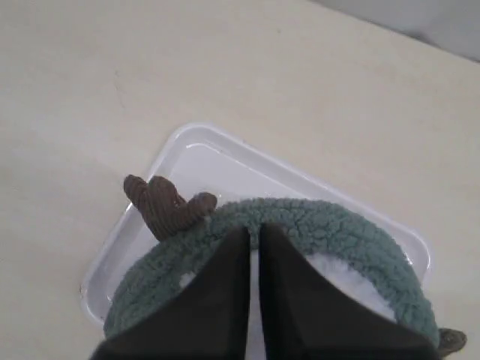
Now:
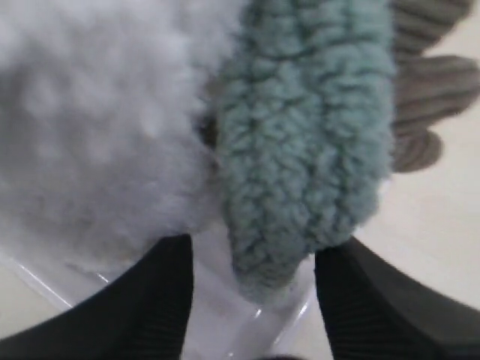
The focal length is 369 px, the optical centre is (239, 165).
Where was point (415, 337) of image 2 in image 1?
on the gripper
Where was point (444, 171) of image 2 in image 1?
[452, 277]
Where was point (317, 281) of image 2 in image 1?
on the gripper
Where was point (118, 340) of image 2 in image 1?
on the gripper
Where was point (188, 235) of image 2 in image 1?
on the gripper
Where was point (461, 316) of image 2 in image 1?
on the gripper
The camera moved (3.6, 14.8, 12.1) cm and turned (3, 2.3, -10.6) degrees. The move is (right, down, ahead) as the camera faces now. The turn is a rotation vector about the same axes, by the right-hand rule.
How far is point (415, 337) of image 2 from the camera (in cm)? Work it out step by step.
In image 1: it moves with the camera, so can't triangulate
Depth ≈ 5.5 cm
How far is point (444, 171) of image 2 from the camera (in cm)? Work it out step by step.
In image 1: (452, 277)
Lens distortion: small
Corrected for the turn = (452, 277) rotated by (-3, -2.3, 10.6) degrees = (411, 332)
Parallax in y = 332 − 171 = 161 px
Pixels from centre = 332 − 165 = 167 px
Depth = (focal length × move down − pixels from centre × move ahead) ÷ parallax = (369 × 14.8 − 167 × 12.1) ÷ 161 = (5461.2 − 2020.7) ÷ 161 = 3440.5 ÷ 161 = 21.4 cm
